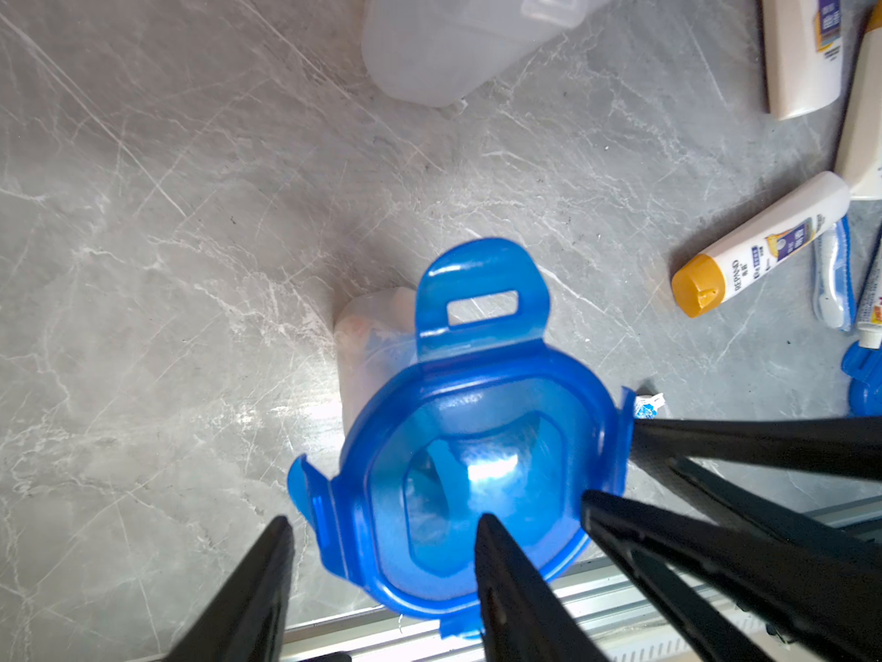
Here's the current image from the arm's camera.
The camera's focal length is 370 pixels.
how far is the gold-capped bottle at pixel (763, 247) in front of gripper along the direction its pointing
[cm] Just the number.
18

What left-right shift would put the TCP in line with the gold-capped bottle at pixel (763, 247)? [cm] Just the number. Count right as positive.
+25

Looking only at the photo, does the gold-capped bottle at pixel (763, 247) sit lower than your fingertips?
no

